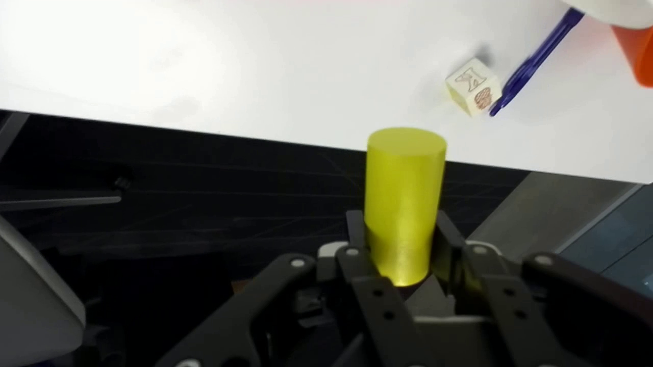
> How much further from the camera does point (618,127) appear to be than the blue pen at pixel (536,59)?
7.2 inches.
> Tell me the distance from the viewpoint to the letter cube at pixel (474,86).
12.2 inches.
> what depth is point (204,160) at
52.6 inches.
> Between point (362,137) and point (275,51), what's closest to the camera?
Point (275,51).
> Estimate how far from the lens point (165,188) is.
53.5 inches.
